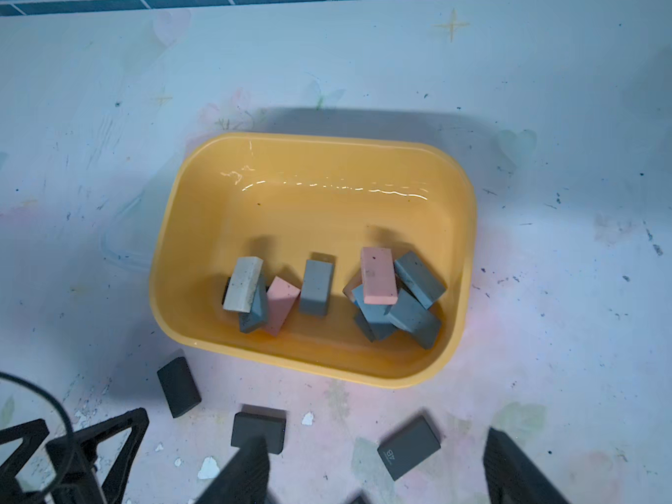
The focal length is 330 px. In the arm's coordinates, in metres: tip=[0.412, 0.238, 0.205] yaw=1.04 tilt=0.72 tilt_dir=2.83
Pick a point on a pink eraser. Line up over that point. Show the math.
Pink eraser: pixel (381, 293)
Spot straight below the gripper: (405, 388)
Error right in the image ~ -0.017 m
Error up in the image ~ 0.059 m
Image right, in the arm's axes = (cos(yaw), sin(yaw)) = (cos(1.04), sin(1.04)) = (0.506, 0.862)
Image up, in the arm's axes = (-sin(yaw), cos(yaw)) = (-0.862, 0.506)
Move = error right * image right + error up * image up = -0.017 * (0.506, 0.862) + 0.059 * (-0.862, 0.506) = (-0.059, 0.015) m
Goal = tip + move = (0.412, 0.238) + (-0.059, 0.015) = (0.353, 0.253) m
Distance to move = sqrt((-0.059)**2 + 0.015**2) = 0.061 m
Lined up before moving (within 0.02 m)? 0.061 >= 0.02, so no
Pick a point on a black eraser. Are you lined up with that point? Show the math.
Black eraser: pixel (410, 446)
Spot straight below the gripper: (405, 388)
Error right in the image ~ -0.001 m
Error up in the image ~ -0.047 m
Image right, in the arm's axes = (cos(yaw), sin(yaw)) = (cos(1.04), sin(1.04)) = (0.506, 0.862)
Image up, in the arm's axes = (-sin(yaw), cos(yaw)) = (-0.862, 0.506)
Move = error right * image right + error up * image up = -0.001 * (0.506, 0.862) + (-0.047) * (-0.862, 0.506) = (0.040, -0.025) m
Goal = tip + move = (0.412, 0.238) + (0.040, -0.025) = (0.452, 0.213) m
Distance to move = sqrt(0.040**2 + (-0.025)**2) = 0.047 m
Lined up (within 0.02 m)? 0.047 >= 0.02, so no
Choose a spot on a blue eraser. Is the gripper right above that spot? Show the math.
Blue eraser: pixel (417, 277)
Spot straight below the gripper: (405, 388)
Error right in the image ~ 0.009 m
Error up in the image ~ 0.075 m
Image right, in the arm's axes = (cos(yaw), sin(yaw)) = (cos(1.04), sin(1.04)) = (0.506, 0.862)
Image up, in the arm's axes = (-sin(yaw), cos(yaw)) = (-0.862, 0.506)
Move = error right * image right + error up * image up = 0.009 * (0.506, 0.862) + 0.075 * (-0.862, 0.506) = (-0.060, 0.046) m
Goal = tip + move = (0.412, 0.238) + (-0.060, 0.046) = (0.352, 0.284) m
Distance to move = sqrt((-0.060)**2 + 0.046**2) = 0.076 m
Lined up (within 0.02 m)? 0.076 >= 0.02, so no
